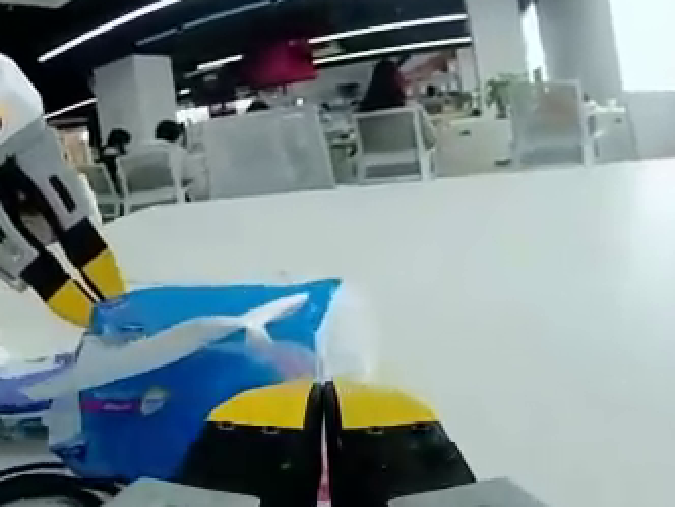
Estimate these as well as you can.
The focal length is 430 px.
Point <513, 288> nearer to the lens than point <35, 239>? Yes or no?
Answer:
No.
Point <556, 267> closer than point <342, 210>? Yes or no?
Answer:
Yes.
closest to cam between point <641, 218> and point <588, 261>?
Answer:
Between point <588, 261> and point <641, 218>, the nearer to the camera turns out to be point <588, 261>.
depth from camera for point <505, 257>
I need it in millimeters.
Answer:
Point <505, 257> lies at roughly 477 mm from the camera.
